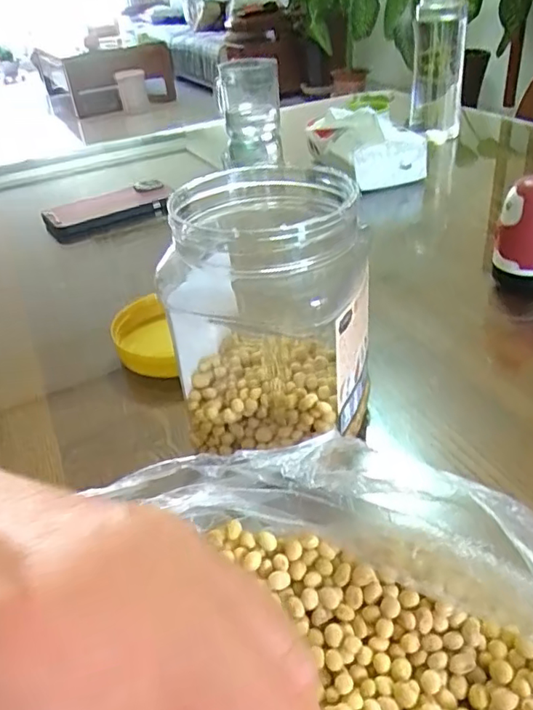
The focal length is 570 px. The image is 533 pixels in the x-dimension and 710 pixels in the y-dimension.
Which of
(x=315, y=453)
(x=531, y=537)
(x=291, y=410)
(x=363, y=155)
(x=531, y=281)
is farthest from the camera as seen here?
(x=363, y=155)

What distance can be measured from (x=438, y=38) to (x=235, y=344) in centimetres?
55.8

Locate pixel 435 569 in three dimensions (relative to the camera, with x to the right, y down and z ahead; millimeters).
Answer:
(70, 89, 236)

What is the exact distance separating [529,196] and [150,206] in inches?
16.16

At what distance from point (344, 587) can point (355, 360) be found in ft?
0.364

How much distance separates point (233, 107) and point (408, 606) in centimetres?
82.7

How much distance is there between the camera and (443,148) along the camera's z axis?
0.786 m

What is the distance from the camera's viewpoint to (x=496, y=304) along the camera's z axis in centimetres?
44.7

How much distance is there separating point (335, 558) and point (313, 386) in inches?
3.43

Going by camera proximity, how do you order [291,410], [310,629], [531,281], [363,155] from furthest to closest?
1. [363,155]
2. [531,281]
3. [291,410]
4. [310,629]

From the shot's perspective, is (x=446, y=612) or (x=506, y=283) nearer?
(x=446, y=612)

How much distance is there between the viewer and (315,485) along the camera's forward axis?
23.6cm

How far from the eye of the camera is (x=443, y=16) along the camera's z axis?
0.658 metres

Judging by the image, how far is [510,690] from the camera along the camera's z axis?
201 millimetres

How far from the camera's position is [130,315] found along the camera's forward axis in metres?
0.442

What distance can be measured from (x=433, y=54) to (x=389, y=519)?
25.72 inches

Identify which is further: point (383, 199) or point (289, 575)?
point (383, 199)

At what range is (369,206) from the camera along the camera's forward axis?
2.115 ft

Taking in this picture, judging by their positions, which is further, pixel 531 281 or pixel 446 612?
pixel 531 281

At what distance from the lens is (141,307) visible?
43.8cm

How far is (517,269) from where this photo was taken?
0.420 meters

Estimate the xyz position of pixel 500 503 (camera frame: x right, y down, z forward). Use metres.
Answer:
(0.084, 0.054, 0.203)

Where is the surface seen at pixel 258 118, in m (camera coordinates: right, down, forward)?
(-0.012, -0.365, 0.869)
